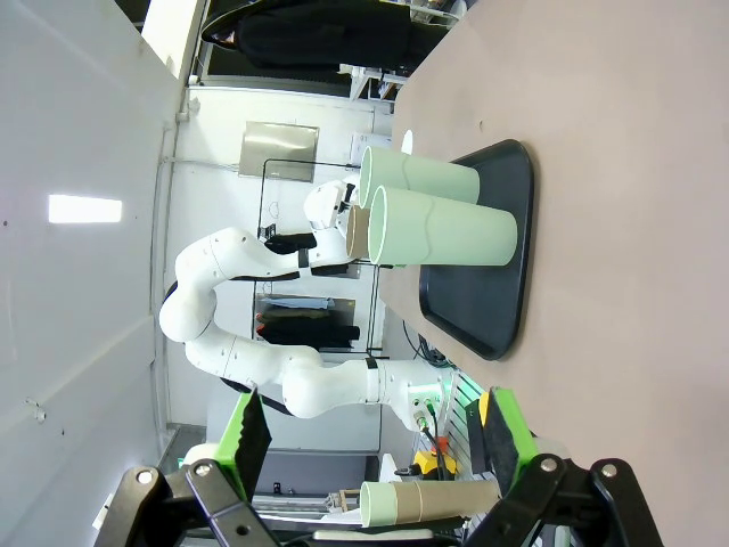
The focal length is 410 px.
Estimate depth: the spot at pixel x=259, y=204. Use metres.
4.19 meters
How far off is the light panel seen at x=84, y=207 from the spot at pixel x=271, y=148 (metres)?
2.25 meters
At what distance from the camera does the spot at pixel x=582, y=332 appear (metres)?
0.33 meters
